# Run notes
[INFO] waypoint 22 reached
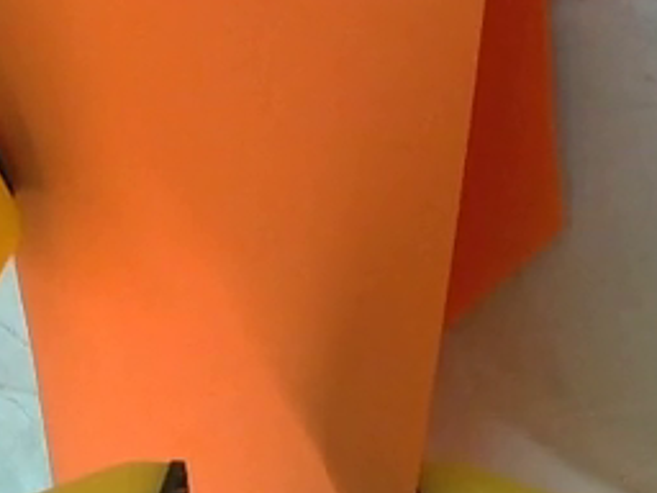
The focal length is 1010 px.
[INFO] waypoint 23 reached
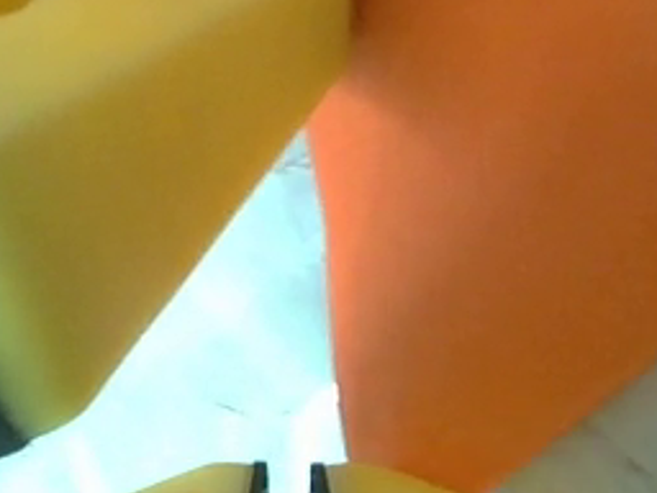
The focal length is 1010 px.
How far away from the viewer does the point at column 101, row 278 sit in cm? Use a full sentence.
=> Seen from the camera, the point at column 101, row 278 lies at a depth of 6.4 cm.
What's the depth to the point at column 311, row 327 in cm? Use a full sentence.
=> Seen from the camera, the point at column 311, row 327 lies at a depth of 10.5 cm.
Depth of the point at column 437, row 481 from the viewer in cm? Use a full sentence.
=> From the lens, the point at column 437, row 481 is about 9.5 cm away.
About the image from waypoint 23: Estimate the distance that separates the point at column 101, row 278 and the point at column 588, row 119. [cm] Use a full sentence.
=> The real-world distance between the point at column 101, row 278 and the point at column 588, row 119 is approximately 3.3 cm.
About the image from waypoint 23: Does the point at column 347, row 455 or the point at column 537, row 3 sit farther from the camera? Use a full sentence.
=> Between the point at column 347, row 455 and the point at column 537, row 3, the one lying at greater depth is the point at column 347, row 455.
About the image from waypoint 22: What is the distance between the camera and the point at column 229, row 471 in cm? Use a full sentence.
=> The z-distance from the camera to the point at column 229, row 471 is 13.9 cm.
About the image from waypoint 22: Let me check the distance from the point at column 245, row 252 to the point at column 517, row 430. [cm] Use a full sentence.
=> distance from the point at column 245, row 252 to the point at column 517, row 430 is roughly 3.6 cm
